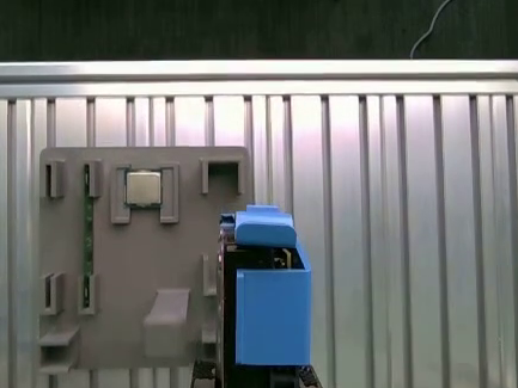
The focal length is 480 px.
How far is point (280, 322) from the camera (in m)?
0.121
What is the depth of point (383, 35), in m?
1.332
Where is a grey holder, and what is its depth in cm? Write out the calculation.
Pixel: (129, 214)
Edge pixels: (145, 149), (146, 367)
Apparent span = √((146 − 145)² + (367 − 149)²) = 218 px
Actual span ≈ 21.5 cm
Depth = focal length × actual span ÷ apparent span = 480 × 21.5 ÷ 218 = 47.3 cm
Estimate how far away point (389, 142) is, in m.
0.489
